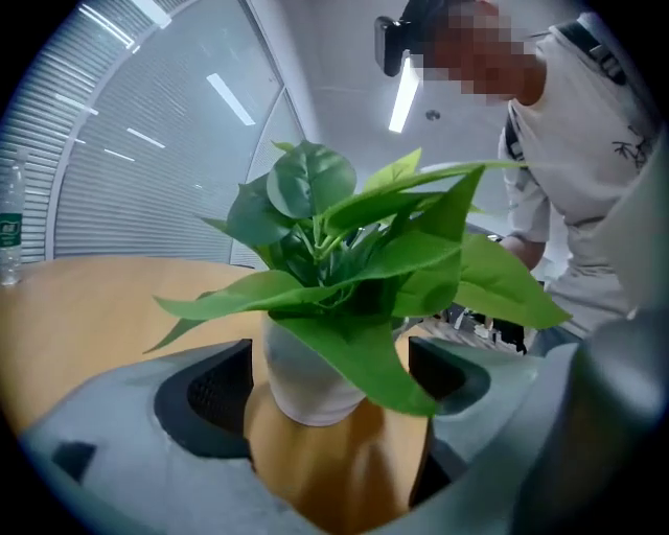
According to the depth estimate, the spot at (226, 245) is 1050 mm from the camera.
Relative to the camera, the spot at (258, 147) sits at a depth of 1091 mm.
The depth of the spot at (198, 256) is 803 mm.
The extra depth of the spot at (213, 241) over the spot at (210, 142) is 272 mm.
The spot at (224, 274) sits 442 mm from the camera.
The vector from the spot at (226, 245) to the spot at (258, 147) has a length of 872 mm.
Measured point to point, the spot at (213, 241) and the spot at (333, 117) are 3175 mm apart.
